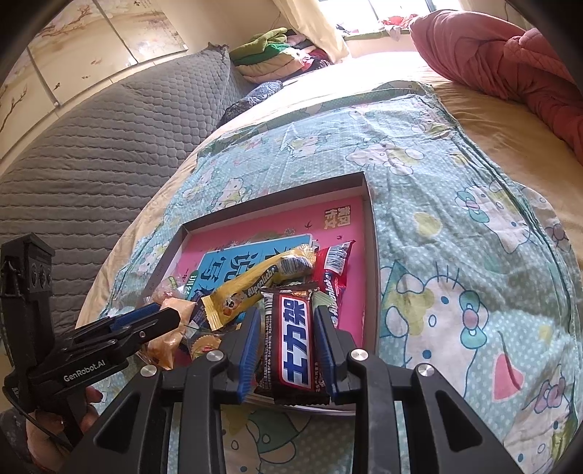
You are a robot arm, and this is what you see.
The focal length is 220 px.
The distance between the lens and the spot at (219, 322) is 0.174 m.
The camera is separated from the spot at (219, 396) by 0.064 m.
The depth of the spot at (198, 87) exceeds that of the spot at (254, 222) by 0.626 m.
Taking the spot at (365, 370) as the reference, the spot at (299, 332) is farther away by 0.035 m.
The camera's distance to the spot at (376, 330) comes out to 0.121 m.
